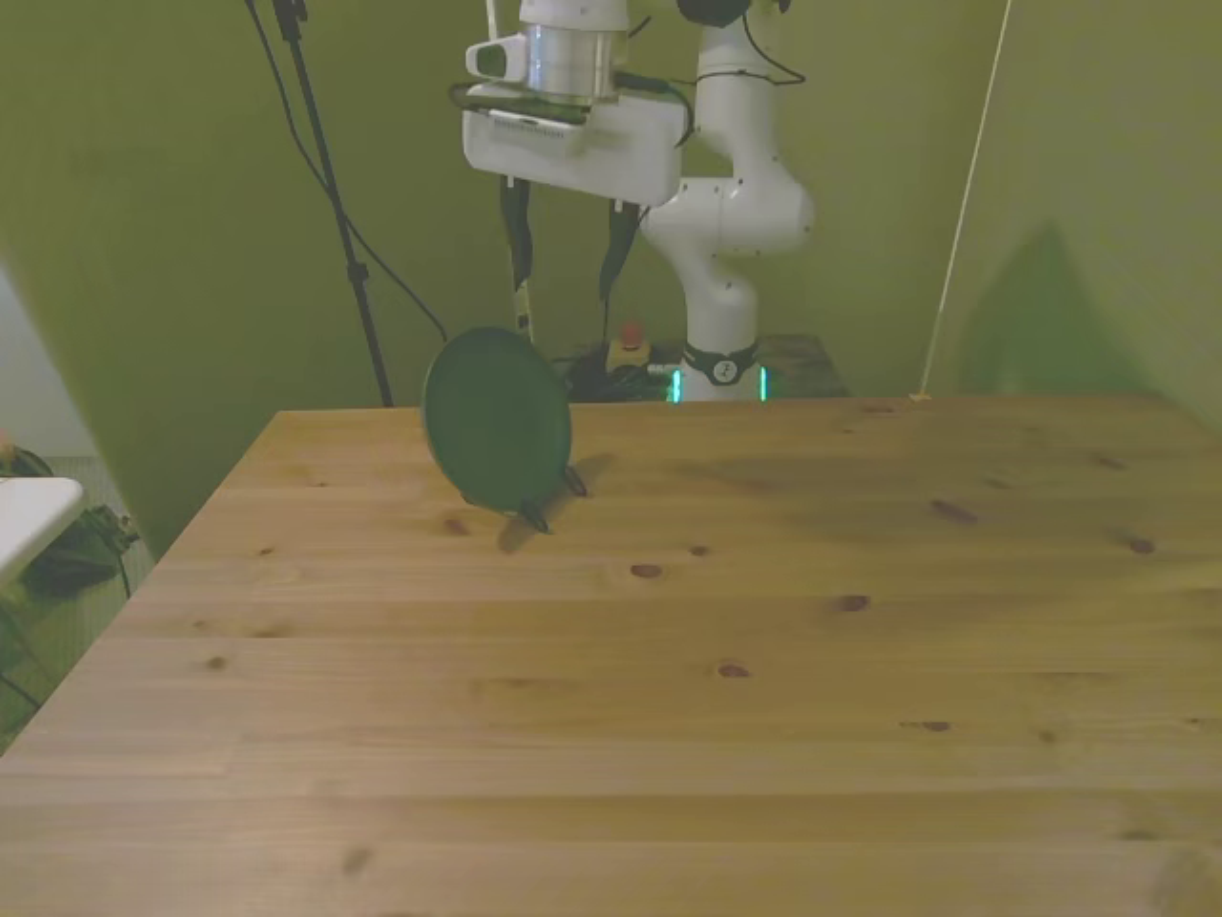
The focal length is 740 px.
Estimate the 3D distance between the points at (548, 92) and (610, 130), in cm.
5.7
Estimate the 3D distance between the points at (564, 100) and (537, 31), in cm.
5.2
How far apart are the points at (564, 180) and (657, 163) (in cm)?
9.0
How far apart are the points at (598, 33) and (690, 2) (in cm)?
9.5
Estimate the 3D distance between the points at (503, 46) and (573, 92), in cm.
7.0
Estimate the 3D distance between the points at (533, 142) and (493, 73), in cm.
6.1
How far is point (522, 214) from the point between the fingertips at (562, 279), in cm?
7.0
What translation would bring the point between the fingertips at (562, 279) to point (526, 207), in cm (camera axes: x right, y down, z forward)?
-3.2, -6.1, -2.6
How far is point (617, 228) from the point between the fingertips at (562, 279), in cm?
9.0
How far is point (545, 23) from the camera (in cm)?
55.3
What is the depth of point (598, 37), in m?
0.56
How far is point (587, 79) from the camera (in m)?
0.57
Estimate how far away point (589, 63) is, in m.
0.57
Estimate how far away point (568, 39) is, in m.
0.56
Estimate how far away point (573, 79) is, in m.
0.57
